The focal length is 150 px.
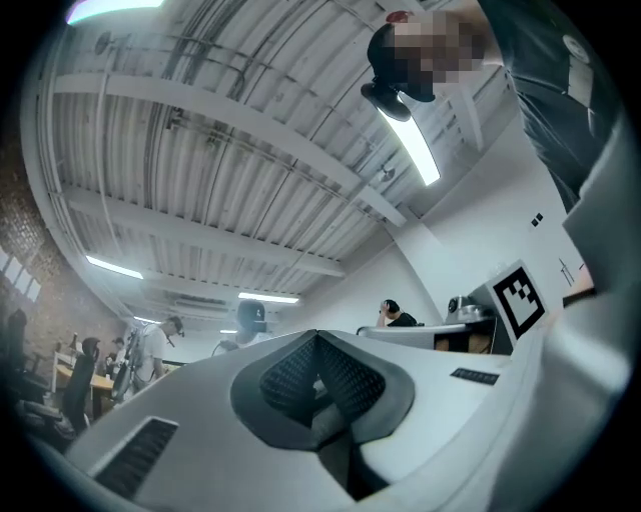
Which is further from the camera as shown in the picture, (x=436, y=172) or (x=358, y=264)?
(x=358, y=264)

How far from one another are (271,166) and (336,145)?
2.487 feet

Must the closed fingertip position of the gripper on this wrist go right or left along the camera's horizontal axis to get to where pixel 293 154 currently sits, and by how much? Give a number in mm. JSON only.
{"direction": "left", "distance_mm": 211}

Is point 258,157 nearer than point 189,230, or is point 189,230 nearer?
point 258,157

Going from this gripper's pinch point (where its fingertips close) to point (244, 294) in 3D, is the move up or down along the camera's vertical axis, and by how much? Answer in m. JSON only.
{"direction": "down", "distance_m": 0.663}

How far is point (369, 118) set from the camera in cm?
127.5

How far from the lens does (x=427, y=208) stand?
214.2 cm

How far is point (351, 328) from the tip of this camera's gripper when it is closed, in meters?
3.12

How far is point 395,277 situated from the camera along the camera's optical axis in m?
2.44

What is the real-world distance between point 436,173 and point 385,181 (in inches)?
26.71

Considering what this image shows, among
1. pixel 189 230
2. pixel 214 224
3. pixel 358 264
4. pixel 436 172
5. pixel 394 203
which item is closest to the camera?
pixel 436 172

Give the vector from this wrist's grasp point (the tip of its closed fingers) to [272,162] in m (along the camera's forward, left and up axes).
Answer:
(1.363, 0.490, 1.040)

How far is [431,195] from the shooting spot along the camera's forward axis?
6.899 feet

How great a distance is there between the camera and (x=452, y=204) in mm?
1855

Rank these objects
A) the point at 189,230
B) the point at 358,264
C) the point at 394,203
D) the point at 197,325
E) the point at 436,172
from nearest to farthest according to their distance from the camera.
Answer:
the point at 436,172, the point at 189,230, the point at 394,203, the point at 358,264, the point at 197,325

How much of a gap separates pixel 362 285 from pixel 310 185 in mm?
2068

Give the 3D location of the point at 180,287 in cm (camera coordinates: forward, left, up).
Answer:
(240.4, 275.5, -70.8)

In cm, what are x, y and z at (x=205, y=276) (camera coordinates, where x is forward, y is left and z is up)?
(264.6, 225.7, -48.6)

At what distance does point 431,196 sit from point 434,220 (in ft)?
1.42

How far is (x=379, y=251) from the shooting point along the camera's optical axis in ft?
8.89

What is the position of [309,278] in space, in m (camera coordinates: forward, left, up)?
(3.544, 0.172, -0.616)

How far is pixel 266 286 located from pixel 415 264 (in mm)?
3047

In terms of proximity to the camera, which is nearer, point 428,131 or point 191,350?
point 428,131

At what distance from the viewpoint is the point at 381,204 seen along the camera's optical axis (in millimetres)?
1865

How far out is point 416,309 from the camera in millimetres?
2045

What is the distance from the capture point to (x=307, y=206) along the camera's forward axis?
6.742 ft

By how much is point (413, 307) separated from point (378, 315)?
0.63 meters
